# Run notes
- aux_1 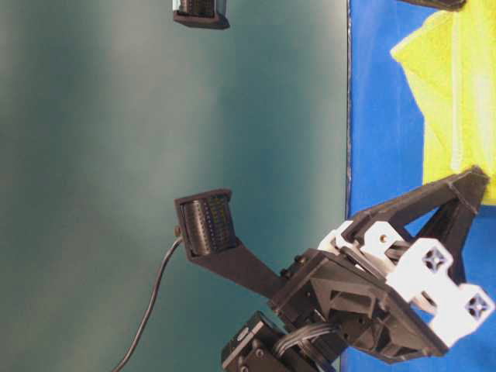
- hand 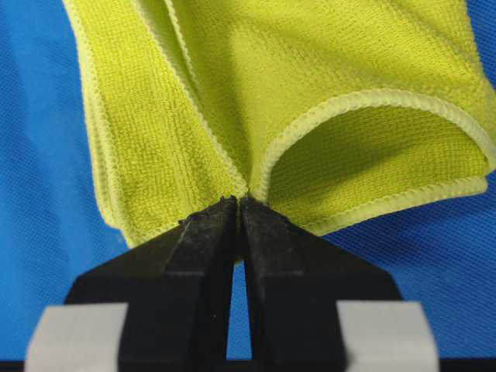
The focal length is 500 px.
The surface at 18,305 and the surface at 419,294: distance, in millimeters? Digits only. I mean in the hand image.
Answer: 161
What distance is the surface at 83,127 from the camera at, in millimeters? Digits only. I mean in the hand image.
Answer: 208
